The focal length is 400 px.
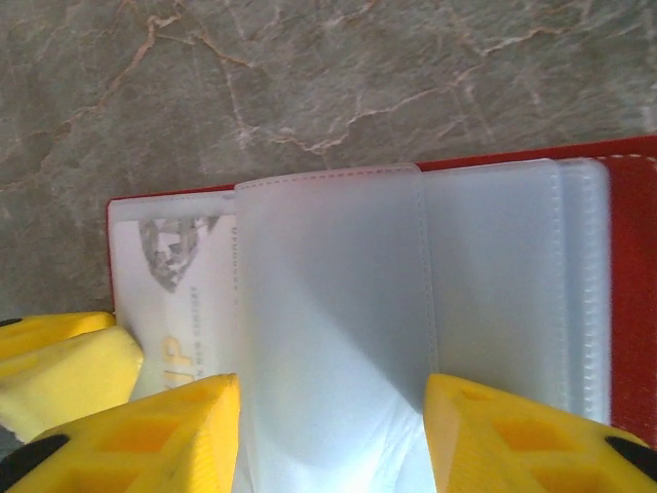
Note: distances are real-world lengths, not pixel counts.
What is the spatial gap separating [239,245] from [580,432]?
8.1cm

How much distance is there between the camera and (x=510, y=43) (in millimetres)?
86

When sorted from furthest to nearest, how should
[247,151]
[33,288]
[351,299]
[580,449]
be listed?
[33,288] → [247,151] → [351,299] → [580,449]

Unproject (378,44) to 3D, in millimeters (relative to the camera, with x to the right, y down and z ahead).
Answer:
(11, -49, 98)

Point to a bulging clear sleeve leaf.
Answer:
(329, 339)

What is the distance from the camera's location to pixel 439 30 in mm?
92

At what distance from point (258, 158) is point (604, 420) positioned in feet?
0.338

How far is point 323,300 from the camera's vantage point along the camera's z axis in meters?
0.094

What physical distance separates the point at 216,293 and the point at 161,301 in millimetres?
22

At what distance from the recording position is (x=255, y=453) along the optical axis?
107 millimetres

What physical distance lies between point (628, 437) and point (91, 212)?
6.69 inches

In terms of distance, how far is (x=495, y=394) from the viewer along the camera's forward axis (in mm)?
78

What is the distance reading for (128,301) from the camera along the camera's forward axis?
12.8cm

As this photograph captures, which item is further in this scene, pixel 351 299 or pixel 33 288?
pixel 33 288

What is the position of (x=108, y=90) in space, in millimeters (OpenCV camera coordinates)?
(-80, -54, 142)

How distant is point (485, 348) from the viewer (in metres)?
0.085

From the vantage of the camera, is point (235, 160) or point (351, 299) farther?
point (235, 160)

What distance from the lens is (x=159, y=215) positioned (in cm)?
11.9
